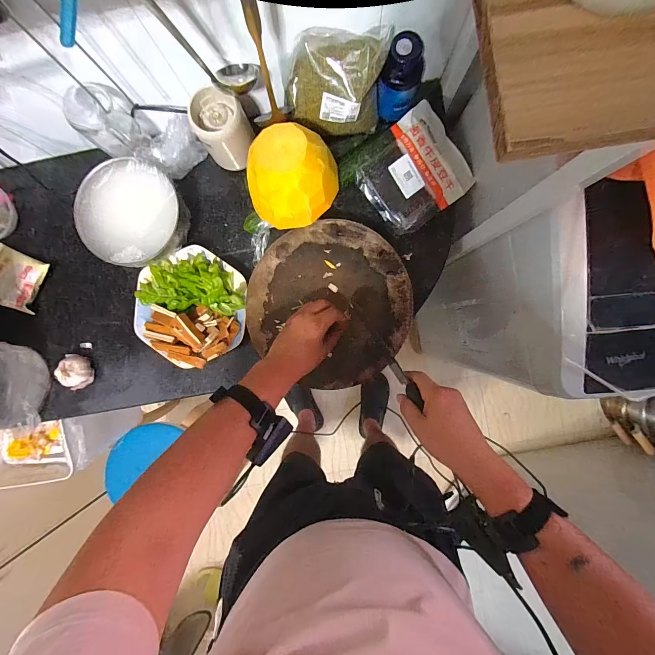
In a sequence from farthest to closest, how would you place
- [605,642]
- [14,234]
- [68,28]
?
[14,234]
[605,642]
[68,28]

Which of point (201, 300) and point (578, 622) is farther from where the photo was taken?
point (201, 300)

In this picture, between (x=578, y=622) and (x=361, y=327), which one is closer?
(x=578, y=622)

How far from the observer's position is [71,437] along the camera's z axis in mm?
691

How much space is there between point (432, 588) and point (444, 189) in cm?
56.2

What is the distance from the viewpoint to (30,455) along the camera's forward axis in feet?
2.455

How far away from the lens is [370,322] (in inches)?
20.95

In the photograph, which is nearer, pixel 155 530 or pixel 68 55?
pixel 155 530

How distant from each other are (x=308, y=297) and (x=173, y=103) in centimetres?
37.8

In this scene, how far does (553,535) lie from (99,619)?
1.277 ft

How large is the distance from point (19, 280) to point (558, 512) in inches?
34.55

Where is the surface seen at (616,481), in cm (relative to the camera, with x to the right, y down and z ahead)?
(118.6, 63.1, 129.3)

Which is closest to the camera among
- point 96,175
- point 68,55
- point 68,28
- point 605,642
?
point 68,28

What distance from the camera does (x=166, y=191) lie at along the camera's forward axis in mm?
511

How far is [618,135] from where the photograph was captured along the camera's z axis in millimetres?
196

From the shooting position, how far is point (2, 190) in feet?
1.934

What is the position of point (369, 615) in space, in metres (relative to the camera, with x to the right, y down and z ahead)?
(0.034, 0.233, 0.255)

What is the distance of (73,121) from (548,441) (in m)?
1.840

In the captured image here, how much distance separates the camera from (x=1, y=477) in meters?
0.729

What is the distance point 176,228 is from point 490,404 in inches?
55.44

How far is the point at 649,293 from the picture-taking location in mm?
416

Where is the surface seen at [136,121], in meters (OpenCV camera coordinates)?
(-0.324, -0.350, 0.535)

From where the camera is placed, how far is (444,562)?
46.2cm
